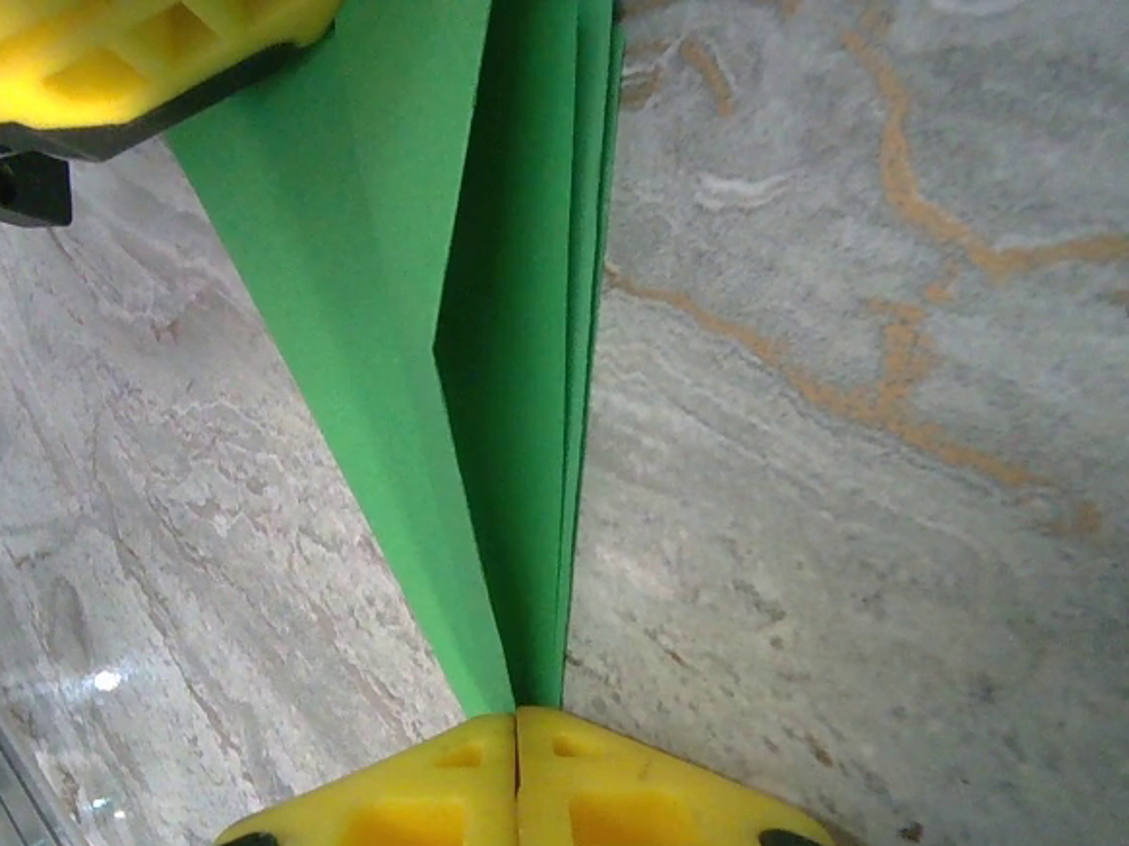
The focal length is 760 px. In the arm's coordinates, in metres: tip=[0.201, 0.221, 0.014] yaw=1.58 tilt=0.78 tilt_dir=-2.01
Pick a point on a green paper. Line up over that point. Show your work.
Green paper: pixel (403, 188)
Spot straight below the gripper: (535, 743)
Gap right in the picture ≈ -0.017 m
Gap up in the picture ≈ 0.069 m
Picture right, in the arm's axes = (cos(yaw), sin(yaw)) = (cos(1.58), sin(1.58)) = (-0.009, 1.000)
Picture up, in the arm's axes = (-sin(yaw), cos(yaw)) = (-1.000, -0.009)
Move = gap right × picture right + gap up × picture up = -0.017 × (-0.009, 1.000) + 0.069 × (-1.000, -0.009) = (-0.069, -0.018) m
Goal = tip + move = (0.201, 0.221) + (-0.069, -0.018) = (0.132, 0.203) m
Length of the move = √((-0.069)² + (-0.018)²) = 0.071 m
Lined up before the move (within 0.02 m)? 0.071 ≥ 0.02, so no
